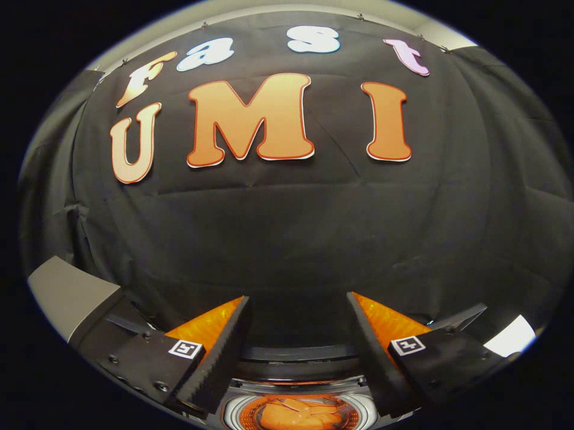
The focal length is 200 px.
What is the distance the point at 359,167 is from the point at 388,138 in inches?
6.06

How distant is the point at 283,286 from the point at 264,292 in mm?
71

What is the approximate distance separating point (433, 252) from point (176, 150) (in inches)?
39.26

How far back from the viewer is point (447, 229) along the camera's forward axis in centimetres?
56.9

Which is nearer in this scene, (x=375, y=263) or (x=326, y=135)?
(x=326, y=135)

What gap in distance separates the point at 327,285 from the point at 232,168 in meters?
0.516

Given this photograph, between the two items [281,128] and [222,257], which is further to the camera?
[222,257]

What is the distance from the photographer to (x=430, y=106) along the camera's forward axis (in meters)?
0.460

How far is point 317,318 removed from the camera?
64.3 centimetres

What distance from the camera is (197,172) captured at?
525 millimetres

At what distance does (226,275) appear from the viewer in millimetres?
600

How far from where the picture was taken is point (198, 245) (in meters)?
0.579

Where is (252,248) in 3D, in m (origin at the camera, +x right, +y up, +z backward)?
(-0.104, -0.116, -0.575)

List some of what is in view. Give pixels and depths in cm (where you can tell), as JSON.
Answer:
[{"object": "small square black-and-white marker", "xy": [185, 349], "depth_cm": 6.0}, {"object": "black cloth wall", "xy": [293, 239], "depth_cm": 56.7}, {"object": "washing machine", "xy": [299, 364]}, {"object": "clothes", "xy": [293, 415]}, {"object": "grey slanted panel", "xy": [69, 295]}]

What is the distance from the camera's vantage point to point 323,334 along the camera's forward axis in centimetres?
66.8

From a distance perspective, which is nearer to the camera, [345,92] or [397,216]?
[345,92]

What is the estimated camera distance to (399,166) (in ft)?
1.693

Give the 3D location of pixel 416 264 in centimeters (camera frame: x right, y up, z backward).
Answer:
(48.7, -21.0, -60.2)
